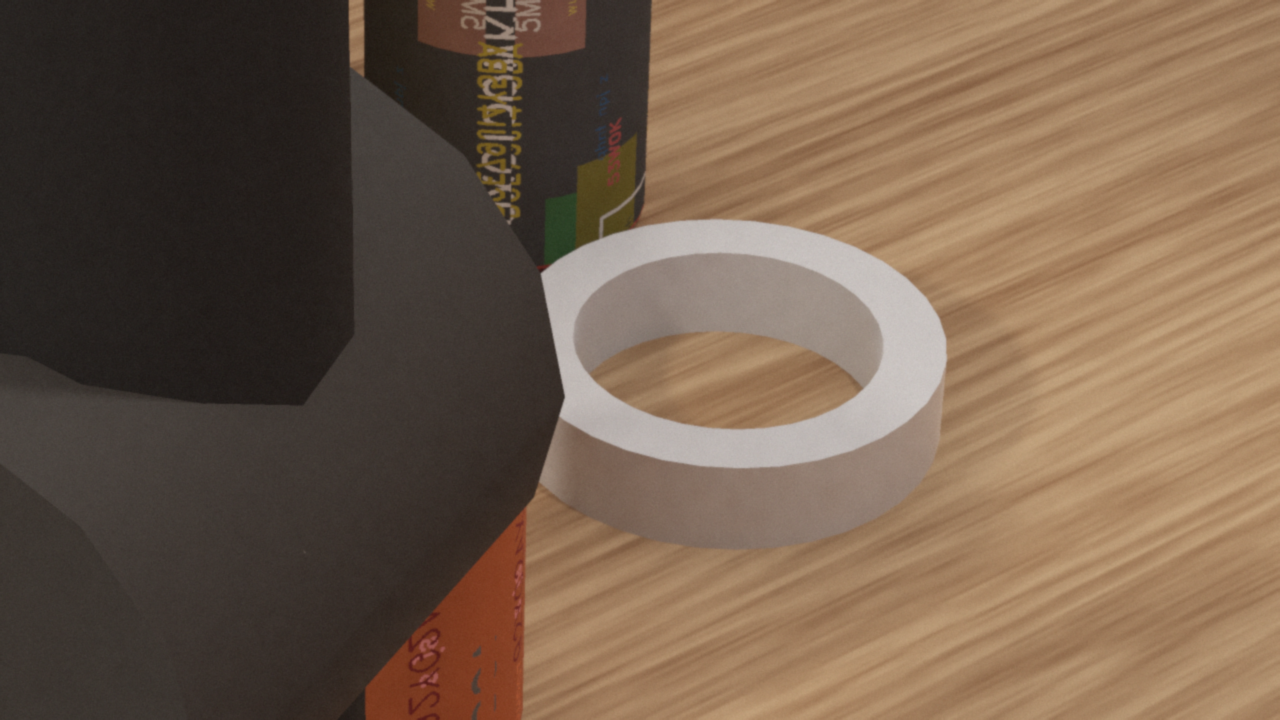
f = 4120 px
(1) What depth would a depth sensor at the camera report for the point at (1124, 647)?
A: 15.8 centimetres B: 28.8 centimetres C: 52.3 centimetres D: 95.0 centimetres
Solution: D
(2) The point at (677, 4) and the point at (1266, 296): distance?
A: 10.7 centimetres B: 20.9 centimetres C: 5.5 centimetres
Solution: B
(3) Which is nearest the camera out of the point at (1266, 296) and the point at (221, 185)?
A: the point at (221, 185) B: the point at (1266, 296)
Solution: A
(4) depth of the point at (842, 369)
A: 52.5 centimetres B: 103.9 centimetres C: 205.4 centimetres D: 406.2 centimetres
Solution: B
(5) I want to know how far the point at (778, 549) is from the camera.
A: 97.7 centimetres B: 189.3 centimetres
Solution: A
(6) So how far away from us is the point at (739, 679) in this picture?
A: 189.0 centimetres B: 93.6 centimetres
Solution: B
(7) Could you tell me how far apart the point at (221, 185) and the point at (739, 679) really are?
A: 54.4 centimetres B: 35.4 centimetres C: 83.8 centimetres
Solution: B
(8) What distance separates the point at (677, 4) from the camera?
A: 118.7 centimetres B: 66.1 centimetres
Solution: A
